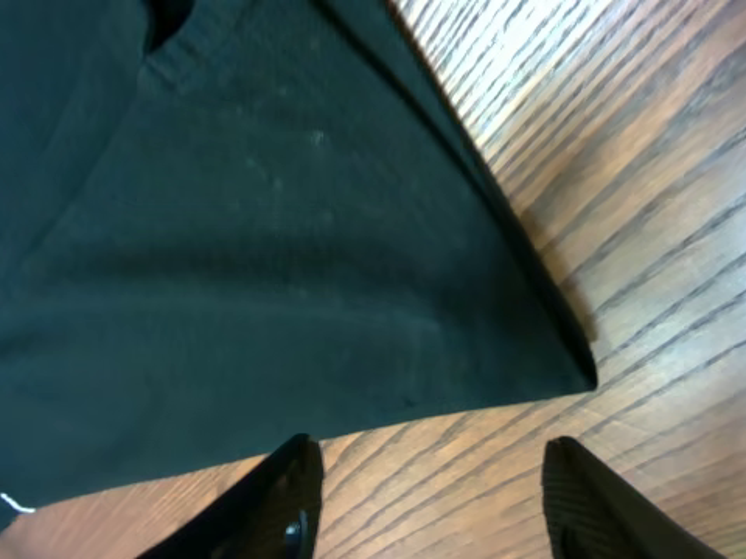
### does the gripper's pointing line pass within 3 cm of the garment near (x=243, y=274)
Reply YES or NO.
NO

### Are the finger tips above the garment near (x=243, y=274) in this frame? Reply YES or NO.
NO

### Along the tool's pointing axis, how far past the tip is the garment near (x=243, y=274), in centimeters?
8.1

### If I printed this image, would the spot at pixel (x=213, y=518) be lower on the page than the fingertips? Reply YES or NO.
YES

